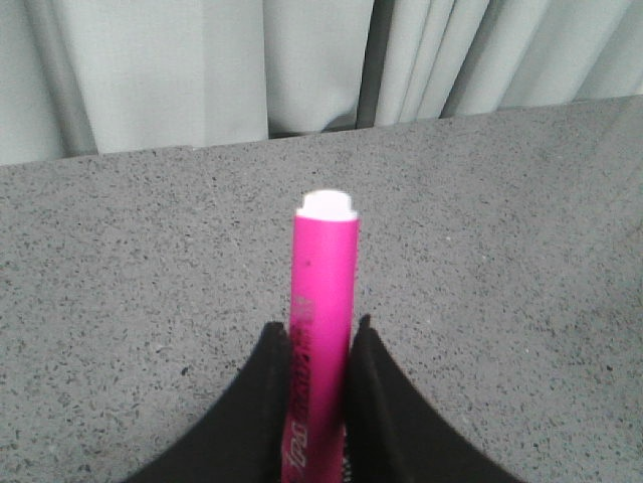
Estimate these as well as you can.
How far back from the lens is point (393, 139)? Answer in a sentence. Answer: The camera is separated from point (393, 139) by 42.4 centimeters.
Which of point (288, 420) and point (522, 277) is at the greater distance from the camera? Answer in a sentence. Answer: In this photo, of point (288, 420) and point (522, 277), the more distant one is point (522, 277).
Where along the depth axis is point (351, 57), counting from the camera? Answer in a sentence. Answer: From where the picture was taken, point (351, 57) is about 41.4 centimeters away.
